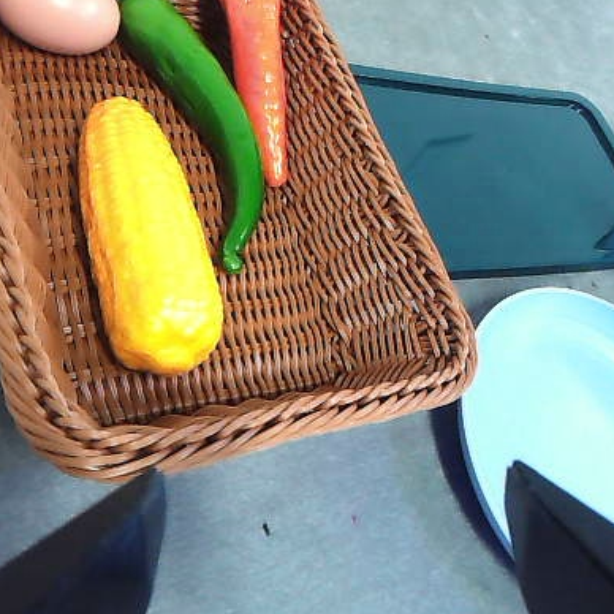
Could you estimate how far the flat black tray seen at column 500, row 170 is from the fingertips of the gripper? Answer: 43.9 centimeters.
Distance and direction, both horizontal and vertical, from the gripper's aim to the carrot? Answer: 4.6 centimeters left, then 7.1 centimeters up.
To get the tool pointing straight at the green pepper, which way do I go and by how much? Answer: 7.3 centimeters left, then 4.8 centimeters up.
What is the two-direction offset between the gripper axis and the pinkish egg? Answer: 14.1 centimeters left, then 8.9 centimeters up.
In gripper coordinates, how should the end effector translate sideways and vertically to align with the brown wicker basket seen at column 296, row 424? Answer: 1.7 centimeters left, then 6.2 centimeters down.
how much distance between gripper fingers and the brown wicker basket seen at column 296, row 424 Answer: 14.6 centimeters.
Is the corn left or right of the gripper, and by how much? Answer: 7.7 centimeters left.
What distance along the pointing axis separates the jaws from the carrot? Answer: 31.1 centimeters.
